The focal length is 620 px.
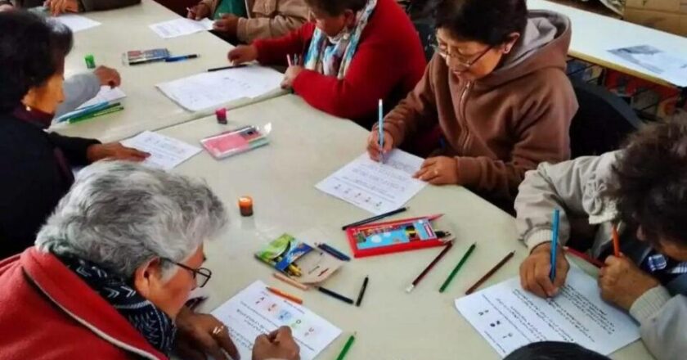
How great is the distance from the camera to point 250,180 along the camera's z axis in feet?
5.36

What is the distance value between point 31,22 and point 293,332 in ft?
3.27

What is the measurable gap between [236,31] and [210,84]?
65 cm

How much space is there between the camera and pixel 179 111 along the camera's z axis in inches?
79.5

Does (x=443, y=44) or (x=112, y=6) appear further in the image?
(x=112, y=6)

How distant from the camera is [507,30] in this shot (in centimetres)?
158

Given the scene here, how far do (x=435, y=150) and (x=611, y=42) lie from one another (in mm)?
1285

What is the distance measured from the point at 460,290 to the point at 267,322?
1.29 feet

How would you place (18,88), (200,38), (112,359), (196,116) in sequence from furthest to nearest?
1. (200,38)
2. (196,116)
3. (18,88)
4. (112,359)

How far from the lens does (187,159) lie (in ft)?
5.68

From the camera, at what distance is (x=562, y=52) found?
165 centimetres

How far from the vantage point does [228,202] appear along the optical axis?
154 centimetres

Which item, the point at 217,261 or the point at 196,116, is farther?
the point at 196,116

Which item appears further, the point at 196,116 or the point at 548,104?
the point at 196,116

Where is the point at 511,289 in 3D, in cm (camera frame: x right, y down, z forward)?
(34, 22, 125)

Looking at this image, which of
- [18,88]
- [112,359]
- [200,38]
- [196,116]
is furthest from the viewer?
[200,38]

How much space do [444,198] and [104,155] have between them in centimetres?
94

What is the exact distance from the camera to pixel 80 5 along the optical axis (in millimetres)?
2875

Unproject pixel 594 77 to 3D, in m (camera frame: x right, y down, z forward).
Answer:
(1.31, -0.54, 3.23)

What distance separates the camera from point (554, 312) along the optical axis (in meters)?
1.19

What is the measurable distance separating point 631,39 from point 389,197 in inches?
74.1

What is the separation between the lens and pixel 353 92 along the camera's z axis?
78.7 inches

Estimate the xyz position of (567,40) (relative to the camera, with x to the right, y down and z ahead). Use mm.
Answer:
(598, -373, 1657)
